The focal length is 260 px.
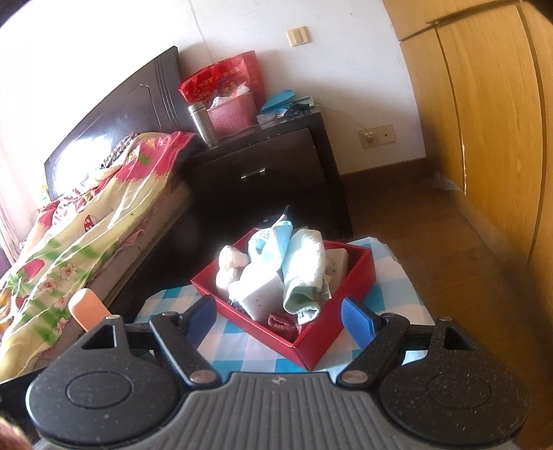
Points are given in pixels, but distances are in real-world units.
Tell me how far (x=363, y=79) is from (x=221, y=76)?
633 millimetres

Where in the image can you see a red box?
(242, 324)

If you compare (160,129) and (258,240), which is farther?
(160,129)

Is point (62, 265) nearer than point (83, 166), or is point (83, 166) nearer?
point (62, 265)

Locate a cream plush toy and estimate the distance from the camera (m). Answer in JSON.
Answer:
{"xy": [230, 265], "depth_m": 0.448}

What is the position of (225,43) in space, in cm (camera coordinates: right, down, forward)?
(-25.1, -91.7, 92.4)

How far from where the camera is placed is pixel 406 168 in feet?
3.679

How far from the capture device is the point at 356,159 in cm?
116.1

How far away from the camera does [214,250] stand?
1017mm

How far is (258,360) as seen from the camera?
1.161 feet

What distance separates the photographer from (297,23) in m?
0.837

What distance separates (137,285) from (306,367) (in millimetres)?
524

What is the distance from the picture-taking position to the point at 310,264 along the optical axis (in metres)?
0.312

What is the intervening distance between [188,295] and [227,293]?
6.41 inches

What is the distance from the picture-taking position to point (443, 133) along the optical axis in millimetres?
755

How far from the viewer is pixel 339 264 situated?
364 millimetres

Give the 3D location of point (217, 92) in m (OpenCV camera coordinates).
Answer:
(-0.281, -0.672, 1.013)

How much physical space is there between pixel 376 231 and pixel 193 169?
72.8 centimetres

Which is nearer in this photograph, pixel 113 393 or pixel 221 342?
pixel 113 393

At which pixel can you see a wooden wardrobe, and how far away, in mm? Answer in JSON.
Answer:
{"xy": [484, 138], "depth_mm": 483}

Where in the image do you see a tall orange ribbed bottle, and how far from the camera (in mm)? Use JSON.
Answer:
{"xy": [88, 310], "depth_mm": 310}

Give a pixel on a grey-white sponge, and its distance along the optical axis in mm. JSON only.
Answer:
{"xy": [263, 294], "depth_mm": 307}

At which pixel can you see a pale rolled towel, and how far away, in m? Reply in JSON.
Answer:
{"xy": [304, 273], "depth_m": 0.303}
